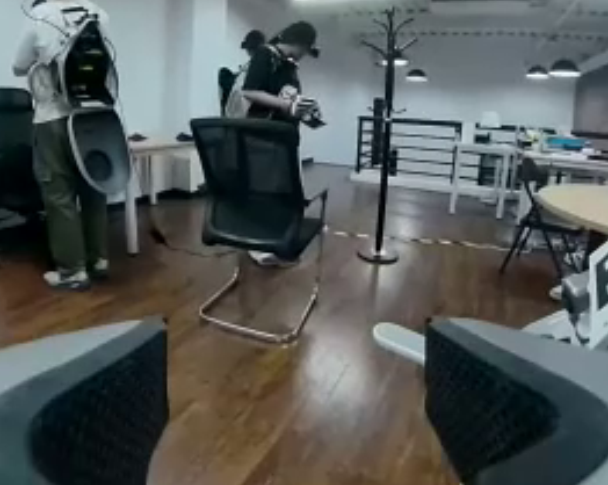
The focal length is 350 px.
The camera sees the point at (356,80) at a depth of 195 inches.
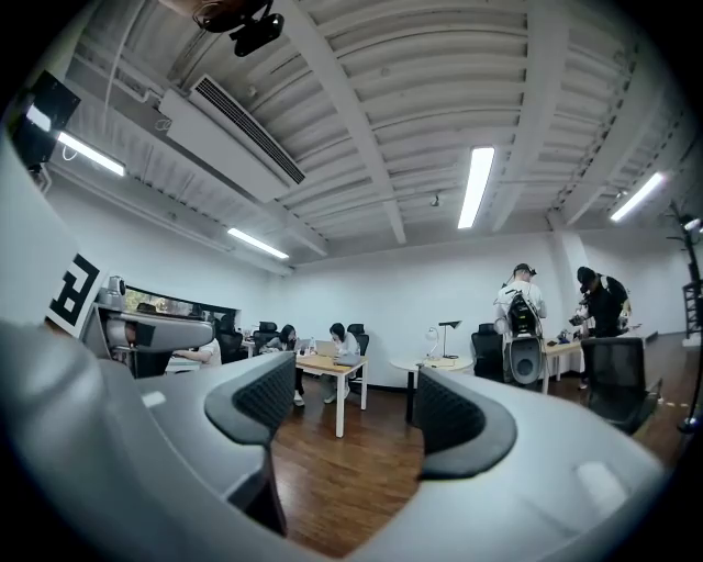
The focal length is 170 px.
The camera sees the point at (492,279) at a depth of 87 inches.
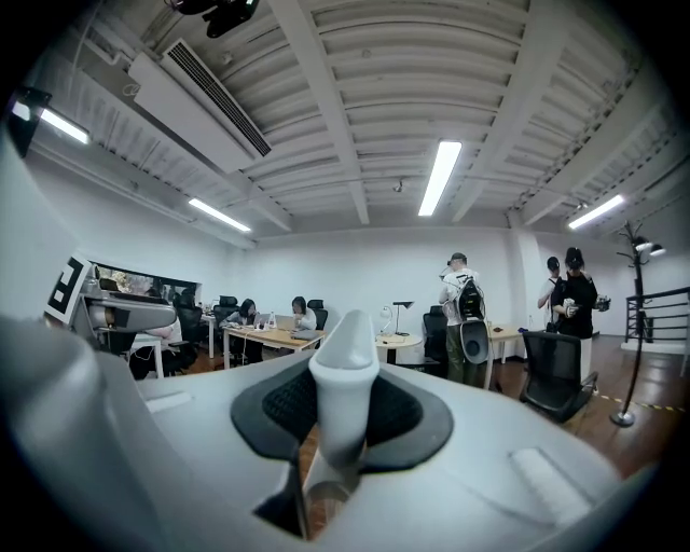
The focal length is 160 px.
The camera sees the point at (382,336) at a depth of 76 inches.
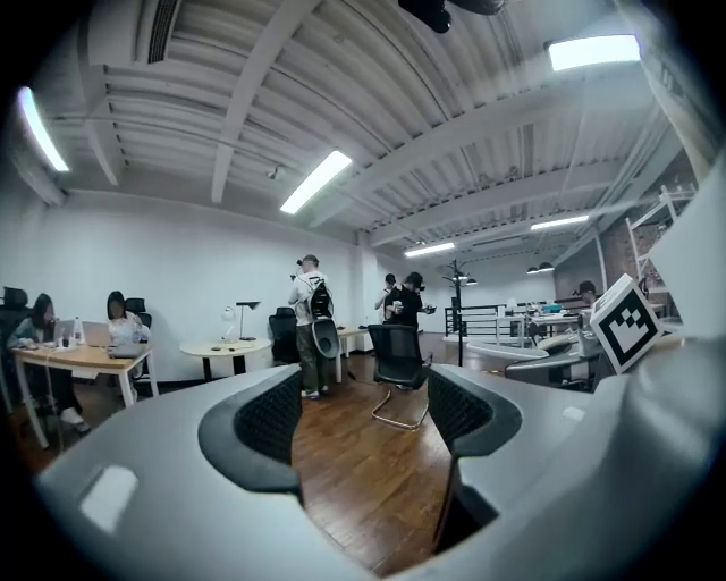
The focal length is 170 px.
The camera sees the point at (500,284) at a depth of 170 inches.
